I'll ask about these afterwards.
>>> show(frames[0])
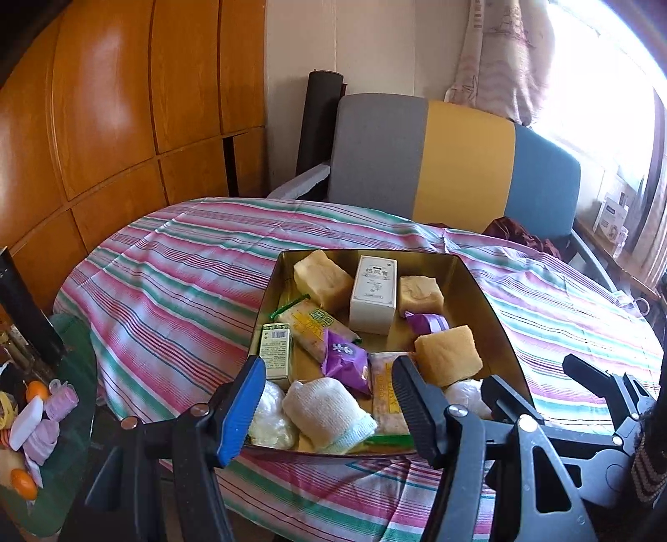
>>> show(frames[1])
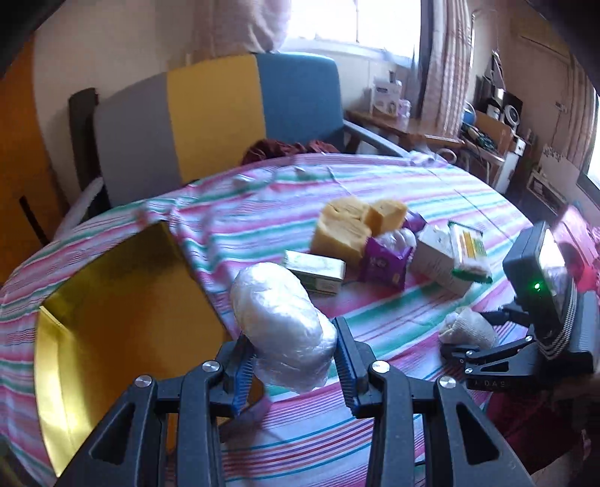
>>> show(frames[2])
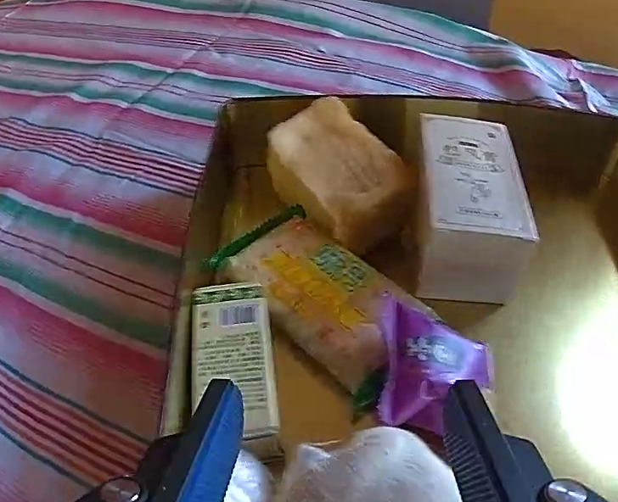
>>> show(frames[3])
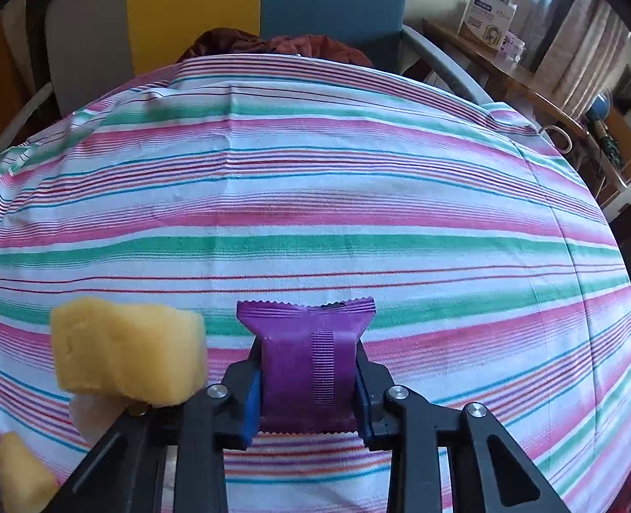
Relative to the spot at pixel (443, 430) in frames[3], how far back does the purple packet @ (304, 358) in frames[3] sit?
2.5 centimetres
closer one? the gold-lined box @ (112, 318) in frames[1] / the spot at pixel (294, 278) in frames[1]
the spot at pixel (294, 278) in frames[1]
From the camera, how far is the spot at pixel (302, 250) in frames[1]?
32.0 centimetres
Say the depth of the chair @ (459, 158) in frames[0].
79.3 centimetres
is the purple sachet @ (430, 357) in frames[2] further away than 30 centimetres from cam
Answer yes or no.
no
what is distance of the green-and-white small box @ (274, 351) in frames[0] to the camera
24.9 centimetres
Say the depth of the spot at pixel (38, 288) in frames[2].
26.0 centimetres
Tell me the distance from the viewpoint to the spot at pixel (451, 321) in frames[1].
19.2 centimetres
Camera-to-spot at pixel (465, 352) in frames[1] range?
16.3 centimetres
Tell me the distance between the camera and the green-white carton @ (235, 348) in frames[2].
20.0 centimetres
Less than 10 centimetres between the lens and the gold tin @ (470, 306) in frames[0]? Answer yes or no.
no
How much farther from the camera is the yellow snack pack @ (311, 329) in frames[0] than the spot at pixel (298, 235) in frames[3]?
13.5 centimetres
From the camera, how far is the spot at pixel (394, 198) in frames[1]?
43.2 centimetres
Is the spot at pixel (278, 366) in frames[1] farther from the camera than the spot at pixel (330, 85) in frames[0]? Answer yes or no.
no
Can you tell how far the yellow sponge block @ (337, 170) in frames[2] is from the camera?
26.4 centimetres
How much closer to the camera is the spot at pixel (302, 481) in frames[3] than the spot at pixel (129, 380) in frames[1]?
8.9 centimetres
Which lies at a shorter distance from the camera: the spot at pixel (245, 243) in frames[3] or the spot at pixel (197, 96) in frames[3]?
the spot at pixel (245, 243) in frames[3]
